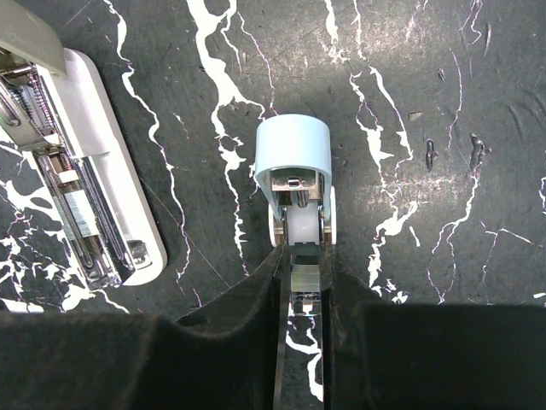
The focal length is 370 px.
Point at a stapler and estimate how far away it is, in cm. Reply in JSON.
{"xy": [32, 80], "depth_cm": 13.5}
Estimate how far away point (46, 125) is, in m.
0.136
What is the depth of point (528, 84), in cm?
15.9
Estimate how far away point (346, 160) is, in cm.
16.8
